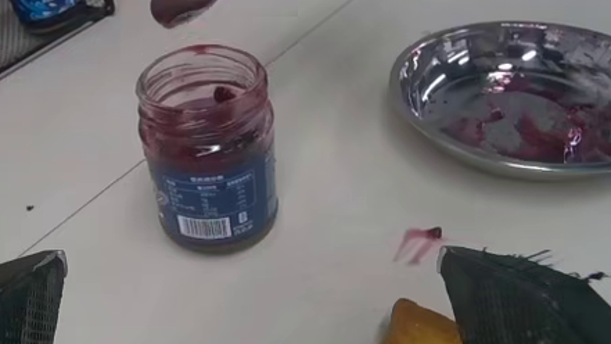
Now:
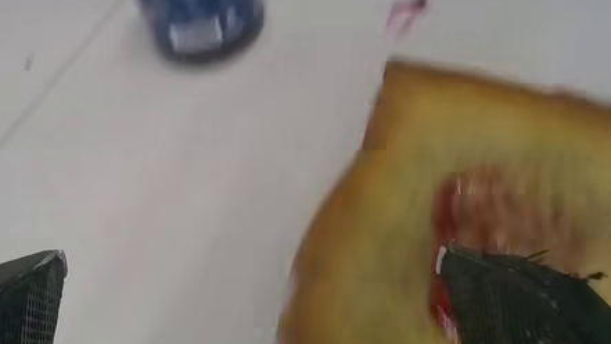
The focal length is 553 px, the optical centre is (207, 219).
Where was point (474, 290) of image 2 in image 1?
on the gripper
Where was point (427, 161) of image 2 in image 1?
out of view
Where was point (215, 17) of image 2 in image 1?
[226, 215]
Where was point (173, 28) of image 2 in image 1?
[182, 218]
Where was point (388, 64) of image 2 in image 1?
[398, 303]
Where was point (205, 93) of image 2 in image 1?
[202, 285]
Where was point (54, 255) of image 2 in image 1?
on the gripper
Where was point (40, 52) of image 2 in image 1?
[45, 199]
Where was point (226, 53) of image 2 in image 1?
[231, 247]
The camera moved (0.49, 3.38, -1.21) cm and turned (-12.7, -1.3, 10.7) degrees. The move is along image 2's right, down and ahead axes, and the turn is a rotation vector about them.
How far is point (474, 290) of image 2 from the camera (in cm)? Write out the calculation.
In image 1: it moves with the camera, so can't triangulate
Depth: about 8.7 cm
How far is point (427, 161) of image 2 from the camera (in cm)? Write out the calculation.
In image 1: out of view, so can't triangulate
Depth: about 18.3 cm
